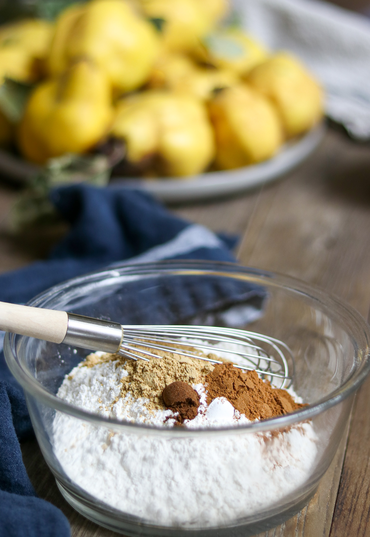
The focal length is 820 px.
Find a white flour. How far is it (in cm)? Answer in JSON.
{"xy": [176, 461], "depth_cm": 39.1}
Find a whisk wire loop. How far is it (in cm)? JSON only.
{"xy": [210, 344], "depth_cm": 51.1}
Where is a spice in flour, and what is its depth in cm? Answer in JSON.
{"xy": [248, 392], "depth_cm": 43.4}
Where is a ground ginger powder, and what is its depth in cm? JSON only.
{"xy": [156, 374], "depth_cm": 43.9}
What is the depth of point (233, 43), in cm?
86.8
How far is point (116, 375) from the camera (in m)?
0.446
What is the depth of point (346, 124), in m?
0.917
